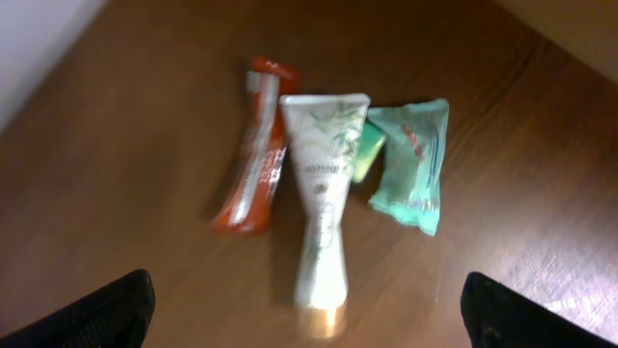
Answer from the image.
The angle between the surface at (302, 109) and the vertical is 69 degrees.
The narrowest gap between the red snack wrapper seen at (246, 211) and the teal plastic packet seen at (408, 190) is 3 inches.
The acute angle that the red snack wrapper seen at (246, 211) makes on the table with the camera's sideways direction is 79 degrees.
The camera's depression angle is 85 degrees.
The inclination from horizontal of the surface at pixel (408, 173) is 43 degrees.
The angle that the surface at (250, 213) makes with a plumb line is 66 degrees.
